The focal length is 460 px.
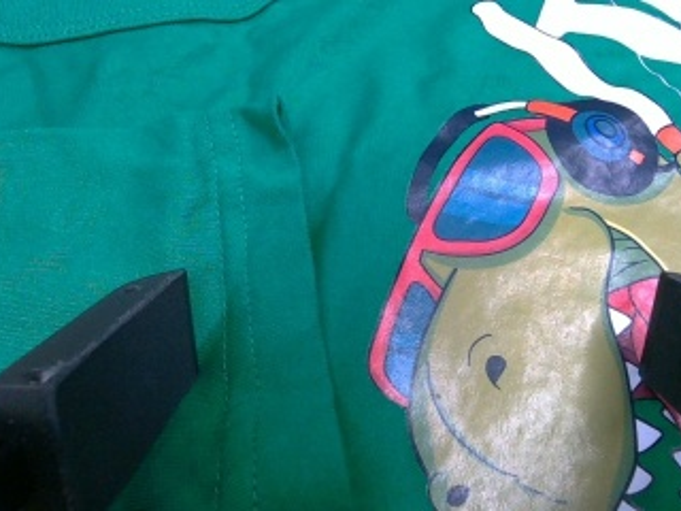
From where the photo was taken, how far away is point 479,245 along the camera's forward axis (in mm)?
93

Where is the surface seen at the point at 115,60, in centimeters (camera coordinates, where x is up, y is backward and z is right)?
(5.4, -13.3, -6.2)

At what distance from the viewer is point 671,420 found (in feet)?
0.25

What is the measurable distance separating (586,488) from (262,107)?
0.345ft

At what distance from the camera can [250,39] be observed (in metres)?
0.14

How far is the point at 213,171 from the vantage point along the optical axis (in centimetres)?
10.3

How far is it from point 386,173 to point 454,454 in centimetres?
5.9

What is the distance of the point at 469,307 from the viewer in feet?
0.29

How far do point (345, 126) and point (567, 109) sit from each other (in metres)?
0.05

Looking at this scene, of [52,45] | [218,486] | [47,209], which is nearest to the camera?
[218,486]

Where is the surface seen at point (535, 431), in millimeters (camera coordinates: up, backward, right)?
(-31, -77, 34)

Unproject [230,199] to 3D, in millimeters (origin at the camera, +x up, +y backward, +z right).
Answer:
(12, -100, -23)

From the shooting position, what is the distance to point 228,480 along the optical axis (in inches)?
3.03

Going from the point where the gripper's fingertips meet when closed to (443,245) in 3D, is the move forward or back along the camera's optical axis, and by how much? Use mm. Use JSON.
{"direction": "back", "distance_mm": 19}

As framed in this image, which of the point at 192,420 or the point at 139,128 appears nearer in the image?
the point at 192,420

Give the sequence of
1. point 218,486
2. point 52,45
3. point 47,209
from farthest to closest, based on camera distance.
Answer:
point 52,45, point 47,209, point 218,486

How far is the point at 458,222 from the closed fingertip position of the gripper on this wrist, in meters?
0.02

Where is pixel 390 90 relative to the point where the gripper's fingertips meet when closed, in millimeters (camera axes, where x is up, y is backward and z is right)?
(50, -6, -6)

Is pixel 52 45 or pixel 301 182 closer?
pixel 301 182

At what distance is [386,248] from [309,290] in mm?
18

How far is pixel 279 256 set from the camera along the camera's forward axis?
0.09 metres

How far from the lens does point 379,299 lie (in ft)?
0.29

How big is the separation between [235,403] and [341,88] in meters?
0.08

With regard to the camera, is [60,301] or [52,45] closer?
[60,301]

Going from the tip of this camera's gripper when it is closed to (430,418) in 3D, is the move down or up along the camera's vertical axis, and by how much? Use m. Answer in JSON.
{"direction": "down", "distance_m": 0.021}

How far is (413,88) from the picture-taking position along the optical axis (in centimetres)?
11.9
